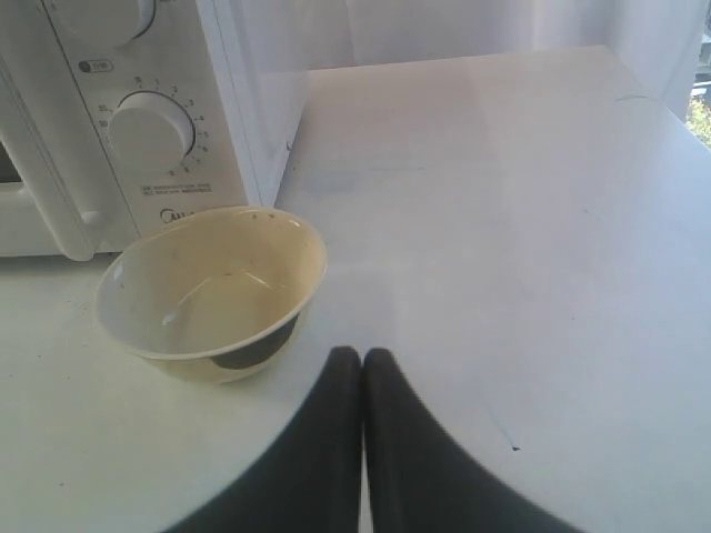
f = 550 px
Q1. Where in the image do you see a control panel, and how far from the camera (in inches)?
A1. <168, 123>, 12.1 inches

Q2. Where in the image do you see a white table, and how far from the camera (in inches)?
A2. <533, 221>, 15.9 inches

